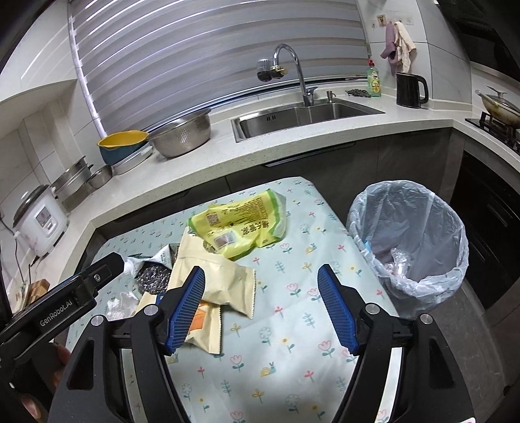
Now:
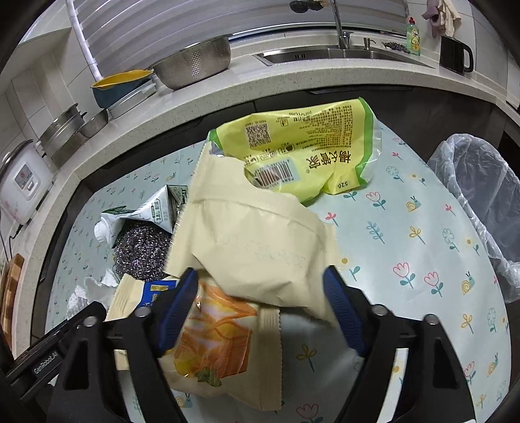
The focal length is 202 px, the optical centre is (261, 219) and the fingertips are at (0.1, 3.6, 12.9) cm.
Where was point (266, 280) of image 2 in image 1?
[210, 290]
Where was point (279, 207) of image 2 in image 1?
[217, 260]
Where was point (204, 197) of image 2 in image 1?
[185, 255]
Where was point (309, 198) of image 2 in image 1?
[243, 251]
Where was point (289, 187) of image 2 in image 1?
[231, 246]
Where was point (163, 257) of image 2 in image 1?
[167, 282]
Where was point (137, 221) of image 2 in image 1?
[153, 262]
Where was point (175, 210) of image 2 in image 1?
[173, 257]
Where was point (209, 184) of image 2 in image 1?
[187, 250]
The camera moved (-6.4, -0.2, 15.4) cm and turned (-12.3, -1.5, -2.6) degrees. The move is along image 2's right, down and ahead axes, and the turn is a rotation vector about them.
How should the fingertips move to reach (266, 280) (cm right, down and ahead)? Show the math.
In image 1: (210, 290)
Lens distortion: too large to triangulate
Depth ≈ 10.1 cm
Right of the camera ≈ 0.3 cm
Down from the camera ≈ 3.2 cm
Offset = (right, down, depth) - fingertips = (0.3, 3.2, 10.1) - (0.1, 3.6, 12.9) = (0.2, -0.4, -2.8) cm
Would closing now pinch that exact spot? maybe
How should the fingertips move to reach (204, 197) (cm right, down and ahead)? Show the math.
In image 1: (185, 255)
Lens distortion: too large to triangulate
Depth ≈ 12.6 cm
Right of the camera = (x - centre x) · depth / focal length = (204 - 261) · 12.6 / 202 = -3.6 cm
Down from the camera = (y - centre y) · depth / focal length = (197 - 219) · 12.6 / 202 = -1.4 cm
Offset = (right, down, depth) - fingertips = (-3.6, -1.4, 12.6) - (0.1, 3.6, 12.9) = (-3.7, -5.0, -0.3) cm
Would closing now pinch that exact spot? no
